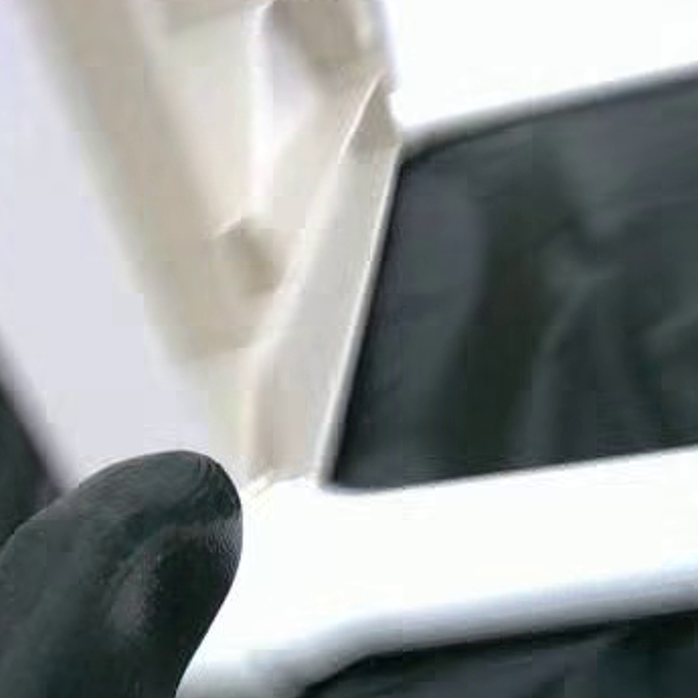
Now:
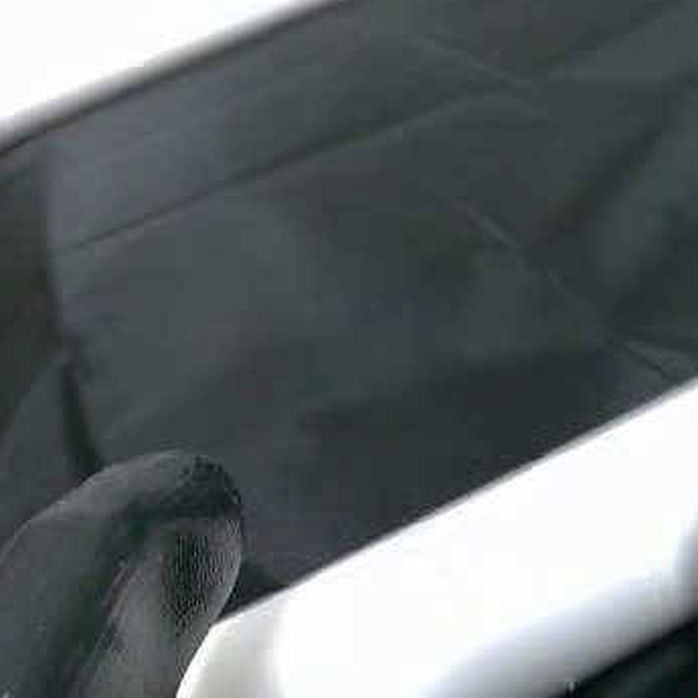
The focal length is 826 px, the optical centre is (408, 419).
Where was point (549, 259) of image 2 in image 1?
out of view
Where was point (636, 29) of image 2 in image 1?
out of view
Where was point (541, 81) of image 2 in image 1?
out of view
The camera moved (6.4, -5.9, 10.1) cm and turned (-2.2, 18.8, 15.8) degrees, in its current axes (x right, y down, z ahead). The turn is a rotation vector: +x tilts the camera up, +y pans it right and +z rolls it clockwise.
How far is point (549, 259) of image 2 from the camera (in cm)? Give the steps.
In image 1: out of view, so can't triangulate
Depth by eye ≈ 22.0 cm
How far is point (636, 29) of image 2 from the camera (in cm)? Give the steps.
In image 1: out of view, so can't triangulate
Depth by eye ≈ 33.4 cm
